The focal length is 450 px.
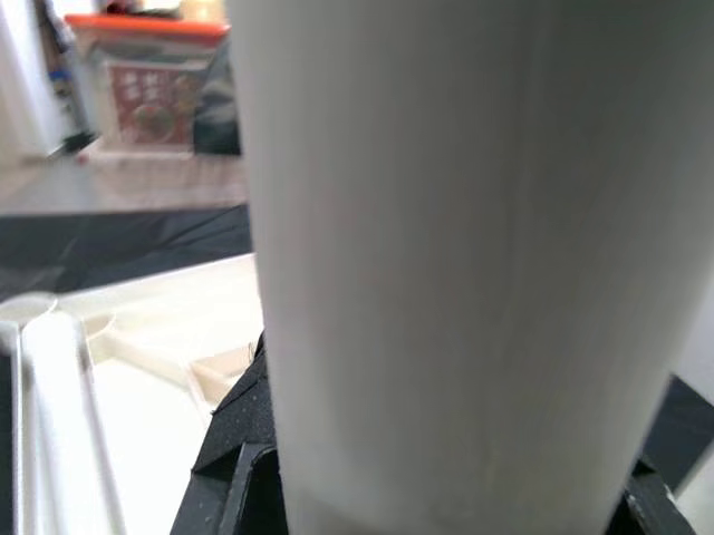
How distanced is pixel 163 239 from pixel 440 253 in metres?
0.682

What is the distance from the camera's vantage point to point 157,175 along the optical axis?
39.17 inches

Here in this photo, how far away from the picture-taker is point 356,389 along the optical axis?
0.055m

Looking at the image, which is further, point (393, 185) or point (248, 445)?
point (248, 445)

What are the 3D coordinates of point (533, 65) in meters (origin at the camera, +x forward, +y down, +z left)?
(0.040, -0.018, -0.016)

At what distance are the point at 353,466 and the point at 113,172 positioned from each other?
1084 mm

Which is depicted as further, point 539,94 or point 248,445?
point 248,445

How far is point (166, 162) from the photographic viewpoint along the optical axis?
0.986 meters

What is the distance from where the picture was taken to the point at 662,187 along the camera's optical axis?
4.5cm

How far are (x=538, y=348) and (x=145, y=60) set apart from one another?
106.3cm

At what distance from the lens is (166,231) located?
0.681m

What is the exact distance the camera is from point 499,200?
0.044 meters

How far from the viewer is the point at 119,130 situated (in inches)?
38.11

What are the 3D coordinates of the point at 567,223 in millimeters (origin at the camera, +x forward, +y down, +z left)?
(45, -4, -21)

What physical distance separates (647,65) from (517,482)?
0.049m

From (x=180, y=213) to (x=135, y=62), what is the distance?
40.5cm

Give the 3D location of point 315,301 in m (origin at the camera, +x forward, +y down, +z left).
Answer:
(0.054, 0.005, 0.005)

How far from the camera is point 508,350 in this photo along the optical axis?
50 millimetres

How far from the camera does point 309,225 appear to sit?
0.051 m
